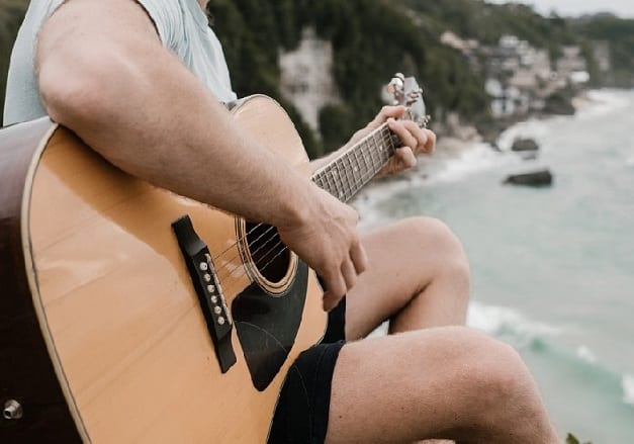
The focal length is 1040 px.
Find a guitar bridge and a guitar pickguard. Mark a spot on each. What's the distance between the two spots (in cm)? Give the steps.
Guitar bridge: at (206, 290), depth ≈ 101.2 cm
Guitar pickguard: at (269, 326), depth ≈ 111.6 cm
Difference across the image ≈ 7.2 cm
Depth difference = 111.6 - 101.2 = 10.4 cm
Straight-line distance = sqrt(difference across the image^2 + depth difference^2) = sqrt(7.2^2 + 10.4^2) = 12.6 cm
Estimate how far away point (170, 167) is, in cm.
94.3
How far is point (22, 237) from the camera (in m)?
0.86
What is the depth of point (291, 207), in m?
1.02
